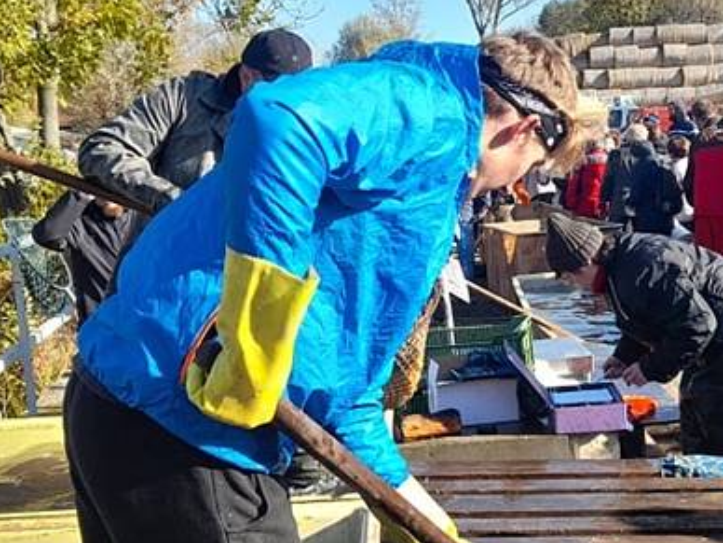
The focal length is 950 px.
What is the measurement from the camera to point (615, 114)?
2307 centimetres

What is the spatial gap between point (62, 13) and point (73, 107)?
13.2 metres

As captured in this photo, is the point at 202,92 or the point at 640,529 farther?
the point at 202,92

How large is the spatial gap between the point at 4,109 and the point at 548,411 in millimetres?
6371

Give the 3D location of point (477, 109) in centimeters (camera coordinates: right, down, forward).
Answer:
(21, -29, 172)

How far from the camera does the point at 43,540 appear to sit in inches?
130

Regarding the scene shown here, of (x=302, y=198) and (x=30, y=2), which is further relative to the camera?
(x=30, y=2)

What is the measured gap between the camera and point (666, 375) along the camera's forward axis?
4.13 m

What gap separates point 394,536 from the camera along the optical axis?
1.93 metres

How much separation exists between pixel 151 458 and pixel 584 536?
2132 millimetres

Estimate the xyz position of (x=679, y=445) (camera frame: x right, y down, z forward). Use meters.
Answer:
(1.80, 0.98, 5.24)

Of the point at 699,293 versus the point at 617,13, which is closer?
the point at 699,293

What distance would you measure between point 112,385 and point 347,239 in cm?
49

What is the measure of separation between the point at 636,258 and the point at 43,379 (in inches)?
203

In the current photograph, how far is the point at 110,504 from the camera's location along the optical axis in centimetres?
170

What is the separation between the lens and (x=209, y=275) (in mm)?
1654

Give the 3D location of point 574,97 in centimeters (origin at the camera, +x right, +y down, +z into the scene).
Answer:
(41, -33, 182)

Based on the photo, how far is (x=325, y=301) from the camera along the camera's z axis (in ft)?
5.38

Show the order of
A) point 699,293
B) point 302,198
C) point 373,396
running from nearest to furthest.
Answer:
1. point 302,198
2. point 373,396
3. point 699,293

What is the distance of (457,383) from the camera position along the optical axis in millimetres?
4918

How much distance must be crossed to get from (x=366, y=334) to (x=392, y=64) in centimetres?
48

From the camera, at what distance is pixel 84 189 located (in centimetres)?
385

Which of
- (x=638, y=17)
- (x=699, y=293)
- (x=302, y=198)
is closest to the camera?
(x=302, y=198)
